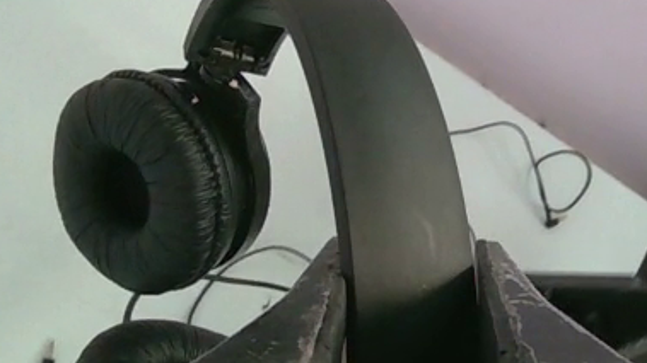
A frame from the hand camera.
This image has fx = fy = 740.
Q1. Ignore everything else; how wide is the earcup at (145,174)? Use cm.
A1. 6.5

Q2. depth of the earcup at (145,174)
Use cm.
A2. 20.8

